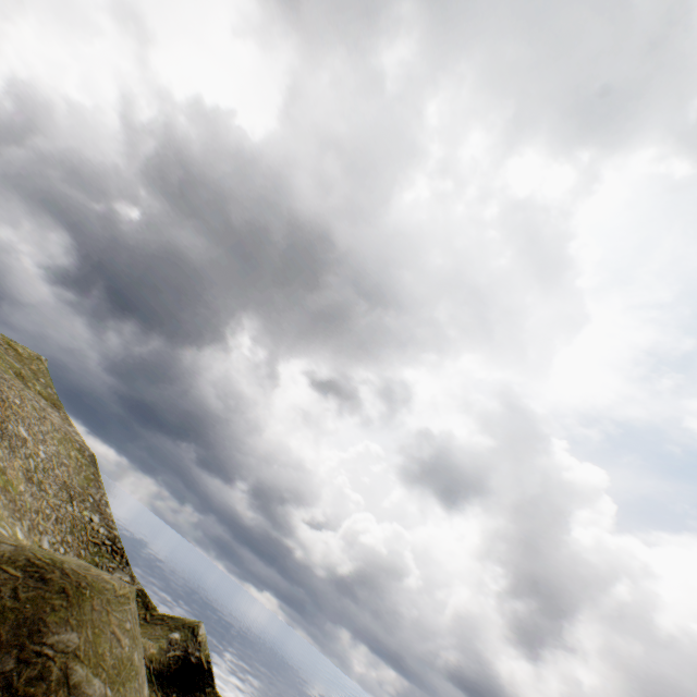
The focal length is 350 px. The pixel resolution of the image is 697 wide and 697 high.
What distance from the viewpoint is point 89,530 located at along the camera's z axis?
39.8 metres

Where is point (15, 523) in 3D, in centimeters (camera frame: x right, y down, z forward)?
(-2784, 1462, 2916)

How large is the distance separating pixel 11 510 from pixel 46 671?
2299 cm

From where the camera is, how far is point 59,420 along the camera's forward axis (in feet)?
168

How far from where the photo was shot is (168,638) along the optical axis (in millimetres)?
31875

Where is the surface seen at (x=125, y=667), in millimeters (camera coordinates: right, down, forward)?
(-10764, 15396, 16844)

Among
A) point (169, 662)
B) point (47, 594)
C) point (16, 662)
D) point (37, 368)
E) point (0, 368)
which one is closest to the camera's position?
point (16, 662)

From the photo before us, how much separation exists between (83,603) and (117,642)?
105 inches

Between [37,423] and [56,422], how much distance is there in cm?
855

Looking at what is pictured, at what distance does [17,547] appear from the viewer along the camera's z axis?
18.0 meters

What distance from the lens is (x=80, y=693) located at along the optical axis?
1387 cm

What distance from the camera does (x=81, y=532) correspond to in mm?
38281

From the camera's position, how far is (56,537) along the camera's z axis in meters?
34.4

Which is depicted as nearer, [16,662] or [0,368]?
[16,662]

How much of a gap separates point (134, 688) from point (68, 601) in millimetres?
5491

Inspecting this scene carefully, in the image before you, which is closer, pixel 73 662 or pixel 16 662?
pixel 16 662

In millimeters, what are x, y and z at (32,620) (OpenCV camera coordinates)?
(-13142, 11287, 14477)

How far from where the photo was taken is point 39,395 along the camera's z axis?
53.5 m

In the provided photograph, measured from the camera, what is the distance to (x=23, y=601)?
14.9 m

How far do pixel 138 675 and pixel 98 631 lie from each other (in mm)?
3573

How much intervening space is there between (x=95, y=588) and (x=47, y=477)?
2810cm

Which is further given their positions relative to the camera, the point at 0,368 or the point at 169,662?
the point at 0,368

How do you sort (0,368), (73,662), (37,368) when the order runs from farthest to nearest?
(37,368)
(0,368)
(73,662)
